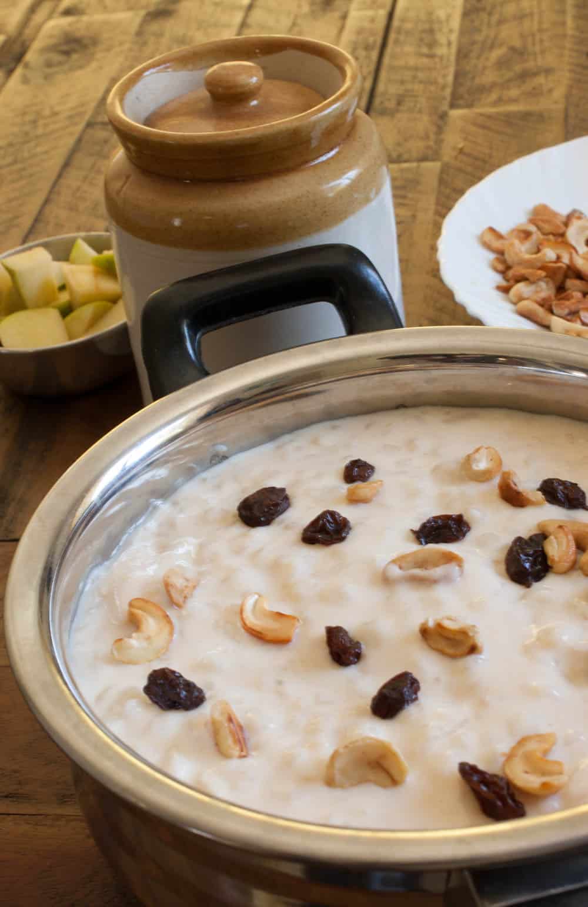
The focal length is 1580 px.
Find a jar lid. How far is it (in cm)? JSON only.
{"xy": [233, 101], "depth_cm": 59.4}
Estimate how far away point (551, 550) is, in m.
0.490
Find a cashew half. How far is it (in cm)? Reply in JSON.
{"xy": [366, 765], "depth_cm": 44.1}
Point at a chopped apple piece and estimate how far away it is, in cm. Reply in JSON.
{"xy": [90, 285], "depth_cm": 69.7}
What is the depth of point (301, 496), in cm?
53.2
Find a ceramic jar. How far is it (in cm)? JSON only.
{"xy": [244, 177], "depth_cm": 58.0}
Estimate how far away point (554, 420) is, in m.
0.544
